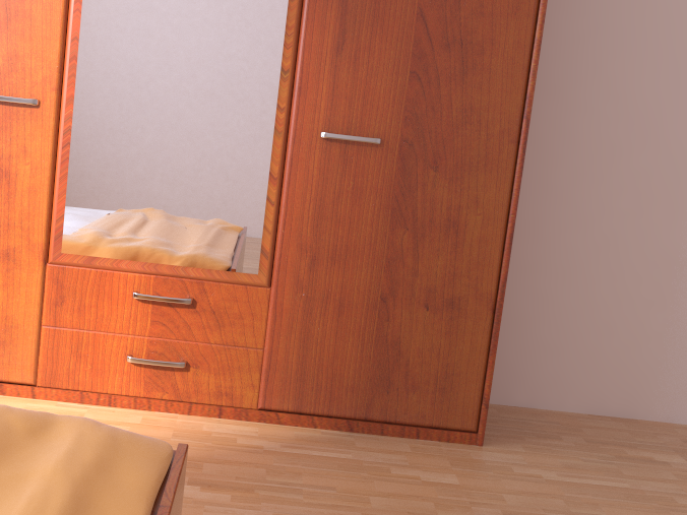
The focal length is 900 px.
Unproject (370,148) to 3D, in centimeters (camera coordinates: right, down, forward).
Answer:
(8, -33, 269)

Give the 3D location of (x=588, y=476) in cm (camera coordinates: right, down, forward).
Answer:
(72, 64, 272)

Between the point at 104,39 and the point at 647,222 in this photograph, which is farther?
the point at 647,222

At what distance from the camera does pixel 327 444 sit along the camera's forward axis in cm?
270

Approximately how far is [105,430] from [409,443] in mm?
1326

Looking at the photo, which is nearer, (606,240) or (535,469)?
(535,469)

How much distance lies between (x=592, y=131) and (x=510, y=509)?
1.43 metres

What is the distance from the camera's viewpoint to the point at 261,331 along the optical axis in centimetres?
276

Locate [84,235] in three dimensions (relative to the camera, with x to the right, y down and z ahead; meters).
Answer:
(-0.78, -0.07, 2.67)

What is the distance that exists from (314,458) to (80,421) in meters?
1.00

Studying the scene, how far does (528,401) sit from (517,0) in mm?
1458

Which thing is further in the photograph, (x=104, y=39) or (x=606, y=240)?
(x=606, y=240)

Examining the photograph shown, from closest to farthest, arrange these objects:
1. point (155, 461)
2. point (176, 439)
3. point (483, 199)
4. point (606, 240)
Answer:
point (155, 461) → point (176, 439) → point (483, 199) → point (606, 240)

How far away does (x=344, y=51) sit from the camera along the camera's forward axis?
8.67ft

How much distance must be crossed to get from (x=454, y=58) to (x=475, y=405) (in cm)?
107

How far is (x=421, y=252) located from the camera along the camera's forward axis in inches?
109

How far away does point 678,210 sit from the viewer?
129 inches

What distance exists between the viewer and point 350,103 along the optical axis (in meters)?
2.67

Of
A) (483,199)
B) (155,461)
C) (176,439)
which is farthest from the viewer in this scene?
(483,199)

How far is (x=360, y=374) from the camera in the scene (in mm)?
2801

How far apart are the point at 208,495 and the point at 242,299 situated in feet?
2.26

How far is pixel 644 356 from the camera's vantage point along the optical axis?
3343 mm

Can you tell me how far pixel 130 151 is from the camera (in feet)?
8.65
